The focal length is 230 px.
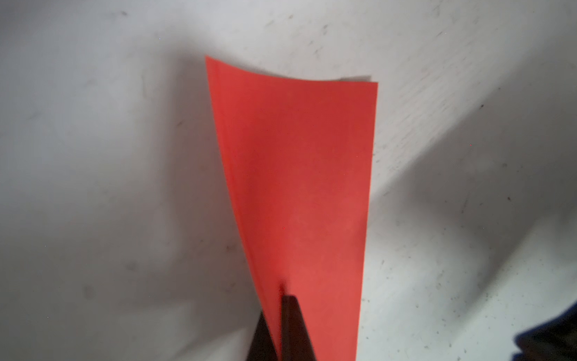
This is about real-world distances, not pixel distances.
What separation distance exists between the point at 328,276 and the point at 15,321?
0.105 m

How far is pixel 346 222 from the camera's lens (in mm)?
102

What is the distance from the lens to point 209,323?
9.2 cm

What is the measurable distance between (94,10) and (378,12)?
0.294ft

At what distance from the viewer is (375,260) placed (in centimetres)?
11.2

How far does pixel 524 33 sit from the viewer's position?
0.113 m

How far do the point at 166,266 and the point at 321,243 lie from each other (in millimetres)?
59

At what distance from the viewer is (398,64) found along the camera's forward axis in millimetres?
93

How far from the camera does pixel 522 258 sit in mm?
155

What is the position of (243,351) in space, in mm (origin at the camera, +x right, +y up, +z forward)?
(-19, -67, 100)

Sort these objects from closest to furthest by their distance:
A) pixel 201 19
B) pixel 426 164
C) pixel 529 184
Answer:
pixel 201 19 < pixel 426 164 < pixel 529 184

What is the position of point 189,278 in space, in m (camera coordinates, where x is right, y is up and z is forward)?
(-0.036, -0.033, 0.085)

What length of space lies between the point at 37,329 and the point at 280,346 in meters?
0.075

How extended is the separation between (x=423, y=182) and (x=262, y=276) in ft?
0.273

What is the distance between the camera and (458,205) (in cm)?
12.3

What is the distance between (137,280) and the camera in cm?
7.8

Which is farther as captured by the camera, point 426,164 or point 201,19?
point 426,164

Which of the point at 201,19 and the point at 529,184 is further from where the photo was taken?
the point at 529,184

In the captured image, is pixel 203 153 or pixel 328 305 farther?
pixel 328 305

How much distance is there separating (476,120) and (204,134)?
4.93 inches

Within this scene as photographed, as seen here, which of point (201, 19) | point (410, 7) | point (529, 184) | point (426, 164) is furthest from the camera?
point (529, 184)

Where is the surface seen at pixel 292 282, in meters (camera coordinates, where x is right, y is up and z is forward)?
(0.001, -0.040, 0.098)

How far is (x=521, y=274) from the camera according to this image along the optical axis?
6.26 inches
